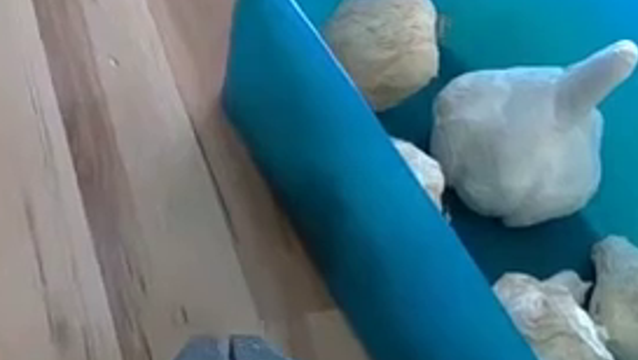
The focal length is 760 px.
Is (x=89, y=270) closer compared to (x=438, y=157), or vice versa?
(x=89, y=270)

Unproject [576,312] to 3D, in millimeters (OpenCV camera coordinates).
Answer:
(64, 34, 208)

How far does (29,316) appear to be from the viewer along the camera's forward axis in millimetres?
202

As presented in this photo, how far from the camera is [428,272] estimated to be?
18.7 cm

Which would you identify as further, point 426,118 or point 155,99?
point 426,118

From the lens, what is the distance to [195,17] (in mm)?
294

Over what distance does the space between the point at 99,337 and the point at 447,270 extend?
96 mm

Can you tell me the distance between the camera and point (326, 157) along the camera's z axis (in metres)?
0.215

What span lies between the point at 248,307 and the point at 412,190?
0.069 metres

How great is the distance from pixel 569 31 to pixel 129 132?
156mm

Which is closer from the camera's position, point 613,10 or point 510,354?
point 510,354

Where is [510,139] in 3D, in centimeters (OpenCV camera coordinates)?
(5.7, -1.2, 25.1)

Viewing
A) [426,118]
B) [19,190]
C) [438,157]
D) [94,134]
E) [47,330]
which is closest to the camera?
[47,330]

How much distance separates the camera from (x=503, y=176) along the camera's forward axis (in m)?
0.253

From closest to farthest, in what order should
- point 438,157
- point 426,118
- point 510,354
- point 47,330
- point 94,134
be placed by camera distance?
point 510,354 → point 47,330 → point 94,134 → point 438,157 → point 426,118

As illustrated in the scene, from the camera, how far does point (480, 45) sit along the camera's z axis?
31.6 cm

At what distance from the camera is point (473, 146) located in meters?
0.255

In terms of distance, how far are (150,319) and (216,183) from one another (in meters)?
0.056

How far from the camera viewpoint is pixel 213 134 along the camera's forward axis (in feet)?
0.863

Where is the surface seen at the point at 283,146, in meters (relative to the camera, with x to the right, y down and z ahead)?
(-0.011, -0.010, 0.236)

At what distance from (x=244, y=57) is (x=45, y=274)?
9.1 centimetres

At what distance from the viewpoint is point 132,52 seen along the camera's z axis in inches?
10.75
